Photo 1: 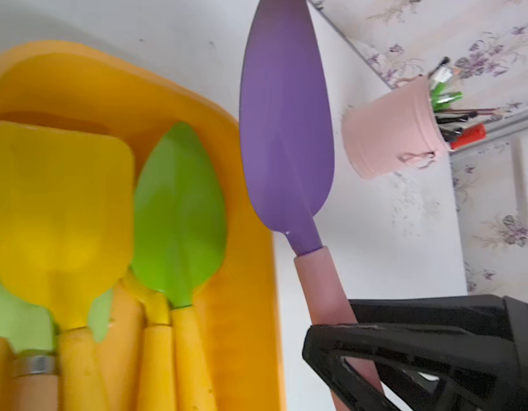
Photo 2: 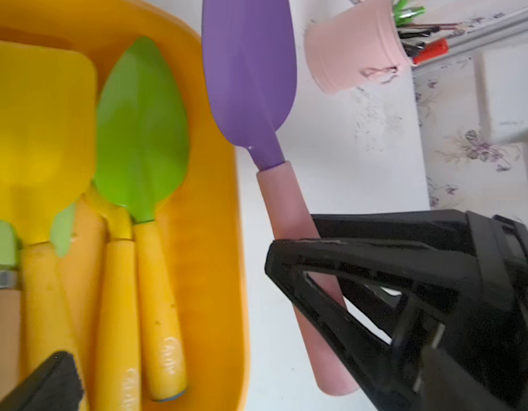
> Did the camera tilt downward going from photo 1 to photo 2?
yes
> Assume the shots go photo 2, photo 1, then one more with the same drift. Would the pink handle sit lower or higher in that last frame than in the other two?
lower
